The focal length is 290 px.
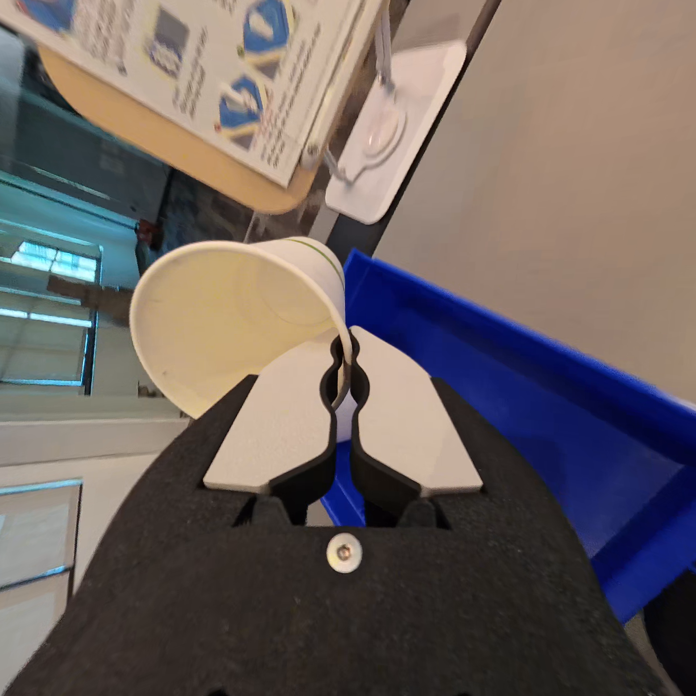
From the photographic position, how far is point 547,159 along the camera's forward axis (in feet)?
0.885

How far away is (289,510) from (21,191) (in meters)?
7.411

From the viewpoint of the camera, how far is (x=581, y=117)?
25.5 centimetres

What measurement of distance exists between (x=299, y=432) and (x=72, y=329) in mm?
5618

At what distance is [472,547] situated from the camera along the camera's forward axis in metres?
0.051

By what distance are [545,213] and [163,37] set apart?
0.365 m

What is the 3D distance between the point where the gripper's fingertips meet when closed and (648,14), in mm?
363

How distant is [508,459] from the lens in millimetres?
71

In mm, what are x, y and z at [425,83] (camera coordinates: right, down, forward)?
(102, -348, 384)

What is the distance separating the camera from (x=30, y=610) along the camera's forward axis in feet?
5.746

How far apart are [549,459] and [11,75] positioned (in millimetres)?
6989

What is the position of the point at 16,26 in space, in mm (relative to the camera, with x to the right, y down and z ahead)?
(-258, -251, 228)

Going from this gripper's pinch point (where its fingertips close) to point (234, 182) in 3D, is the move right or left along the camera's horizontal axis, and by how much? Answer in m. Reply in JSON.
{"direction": "left", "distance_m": 0.118}

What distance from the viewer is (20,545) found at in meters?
1.980

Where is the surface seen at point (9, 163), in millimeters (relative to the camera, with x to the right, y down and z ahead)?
(-4929, -2688, 4258)

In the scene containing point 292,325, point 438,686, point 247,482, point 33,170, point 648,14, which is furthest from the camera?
point 33,170

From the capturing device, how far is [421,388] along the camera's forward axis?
0.092 m

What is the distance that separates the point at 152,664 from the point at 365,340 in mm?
95

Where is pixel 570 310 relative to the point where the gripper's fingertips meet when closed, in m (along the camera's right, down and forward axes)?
(0.184, -0.024, 0.097)

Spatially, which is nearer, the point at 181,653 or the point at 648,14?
the point at 181,653

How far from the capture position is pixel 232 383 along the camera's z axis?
150mm

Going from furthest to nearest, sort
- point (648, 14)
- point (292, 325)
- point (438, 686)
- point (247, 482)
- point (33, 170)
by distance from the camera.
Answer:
point (33, 170) > point (648, 14) > point (292, 325) > point (247, 482) > point (438, 686)

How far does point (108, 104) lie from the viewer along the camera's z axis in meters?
0.258

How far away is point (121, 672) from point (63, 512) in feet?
10.857

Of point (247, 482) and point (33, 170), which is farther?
point (33, 170)

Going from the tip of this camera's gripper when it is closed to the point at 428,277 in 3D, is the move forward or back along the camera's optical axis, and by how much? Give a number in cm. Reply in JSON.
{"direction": "forward", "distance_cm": 19.8}

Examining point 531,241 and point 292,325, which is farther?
point 531,241
